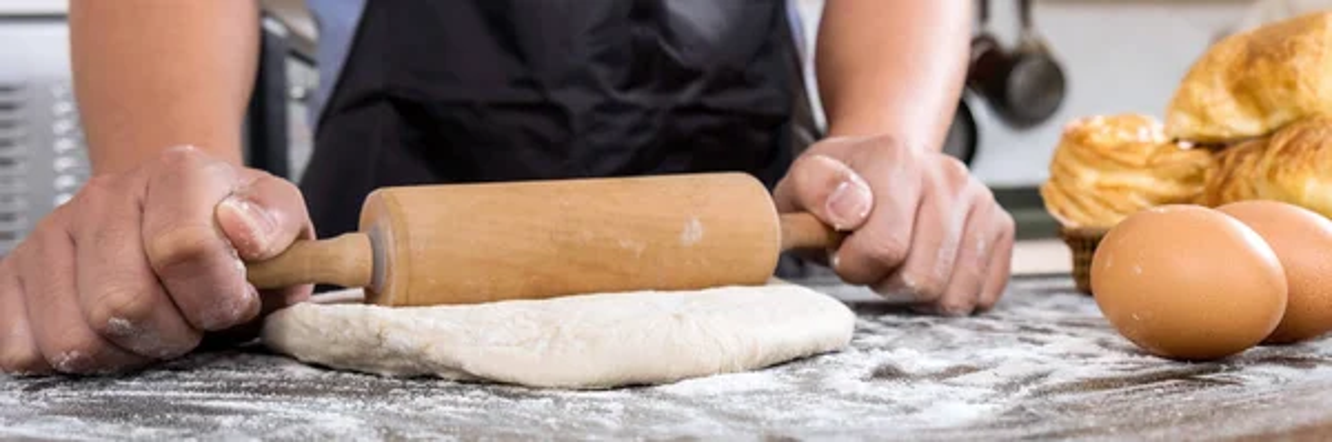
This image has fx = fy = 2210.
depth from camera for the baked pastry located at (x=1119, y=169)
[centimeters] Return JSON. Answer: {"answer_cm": 100.5}
